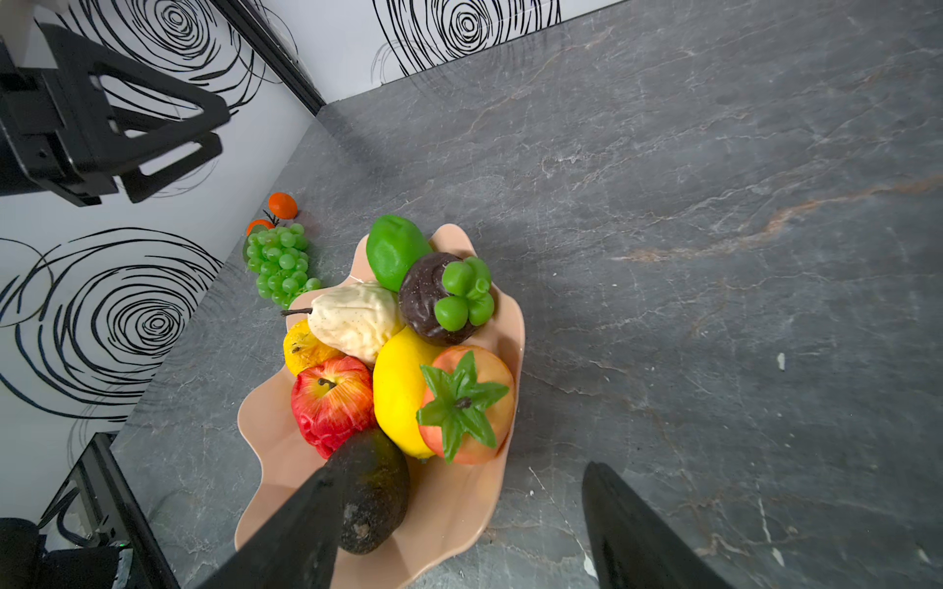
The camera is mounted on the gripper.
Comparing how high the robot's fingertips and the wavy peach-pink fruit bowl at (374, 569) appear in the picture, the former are higher.
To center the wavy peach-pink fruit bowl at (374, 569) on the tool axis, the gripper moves 5cm to the left and 13cm down.
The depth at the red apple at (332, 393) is 24cm.
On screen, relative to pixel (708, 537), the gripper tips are higher.
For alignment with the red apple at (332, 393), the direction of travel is left.
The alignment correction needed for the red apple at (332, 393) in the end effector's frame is 9cm to the left and 8cm down.
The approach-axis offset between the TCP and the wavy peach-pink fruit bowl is 4cm.
